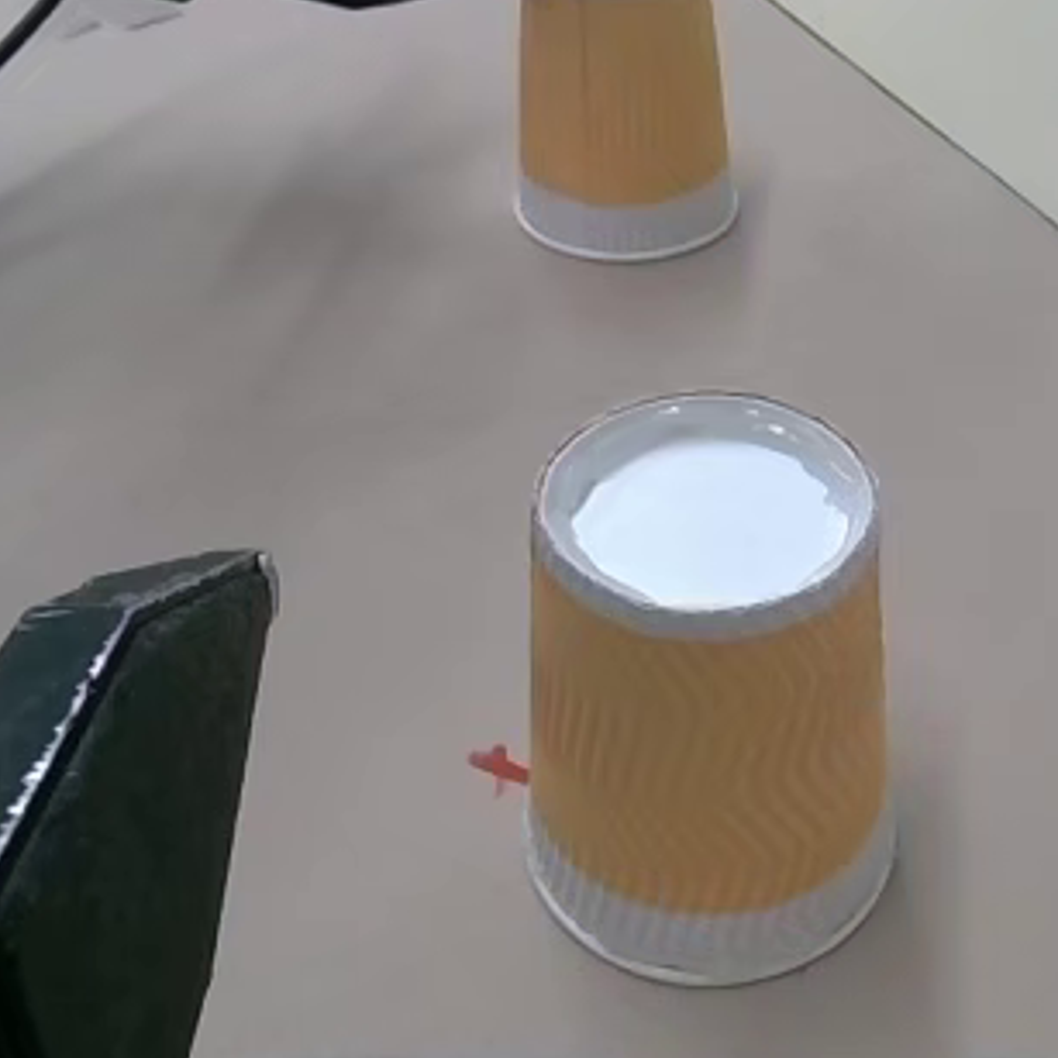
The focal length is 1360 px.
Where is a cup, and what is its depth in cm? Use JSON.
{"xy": [708, 801], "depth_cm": 20.9}
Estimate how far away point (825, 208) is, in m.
0.44
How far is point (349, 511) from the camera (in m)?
0.33
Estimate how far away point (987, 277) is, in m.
0.40
